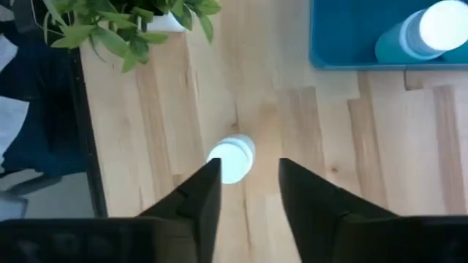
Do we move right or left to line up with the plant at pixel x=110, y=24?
left
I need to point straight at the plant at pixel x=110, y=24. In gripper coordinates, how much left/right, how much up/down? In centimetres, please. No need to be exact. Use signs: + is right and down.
[-10, -7]
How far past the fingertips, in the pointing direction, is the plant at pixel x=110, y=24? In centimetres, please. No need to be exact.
9
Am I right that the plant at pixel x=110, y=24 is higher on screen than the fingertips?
yes
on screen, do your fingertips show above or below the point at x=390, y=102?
below
